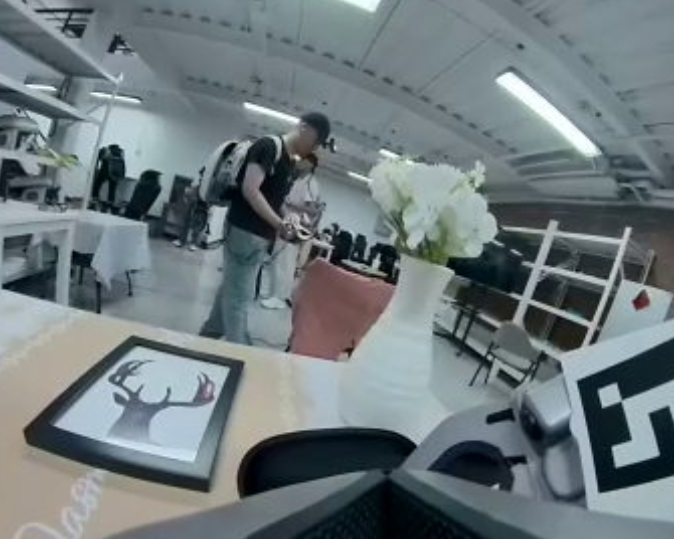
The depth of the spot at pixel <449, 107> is 11.6 feet.
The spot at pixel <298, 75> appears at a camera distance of 12.9 feet.
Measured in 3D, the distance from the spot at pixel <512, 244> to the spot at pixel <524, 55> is 8.7 feet.
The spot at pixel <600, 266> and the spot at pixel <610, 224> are 1.9 feet apart.
